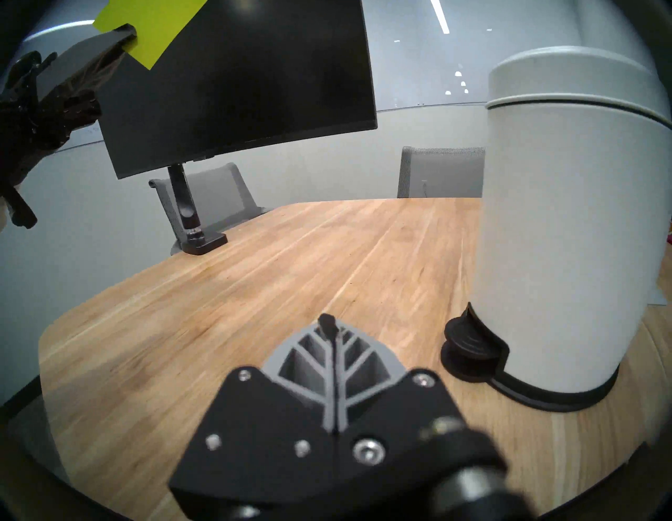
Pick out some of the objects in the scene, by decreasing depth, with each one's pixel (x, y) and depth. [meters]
1. gray mesh chair: [223, 201], 1.191 m
2. gray mesh chair: [453, 172], 0.980 m
3. black monitor: [241, 74], 0.414 m

